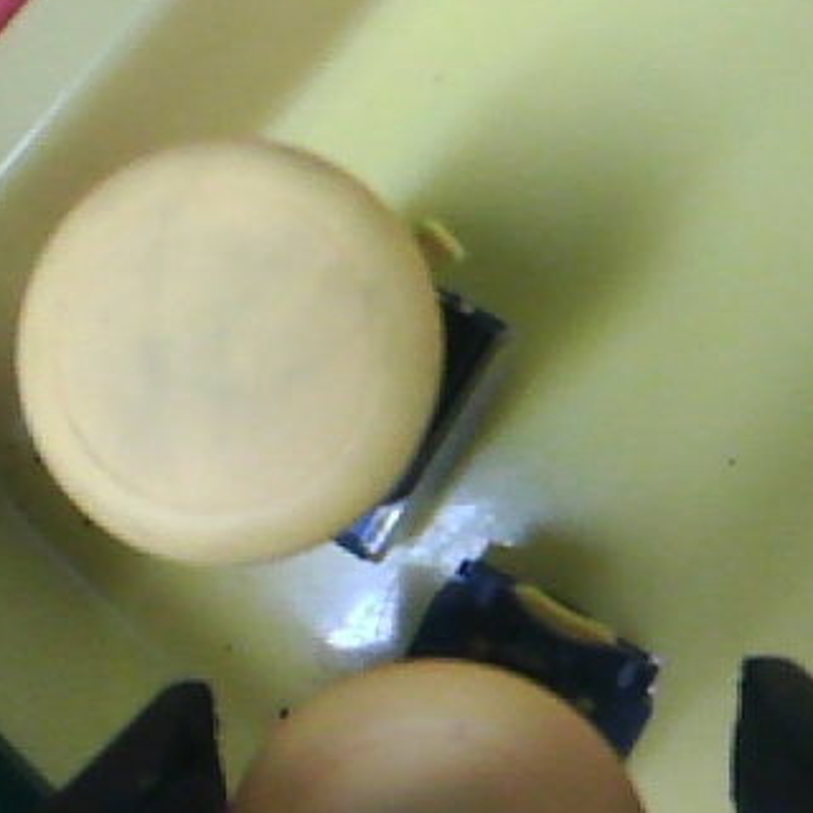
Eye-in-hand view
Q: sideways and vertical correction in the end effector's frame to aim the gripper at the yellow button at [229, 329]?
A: 1.0in left, then 1.5in up
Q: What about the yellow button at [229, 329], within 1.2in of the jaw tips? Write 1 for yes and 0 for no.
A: 0
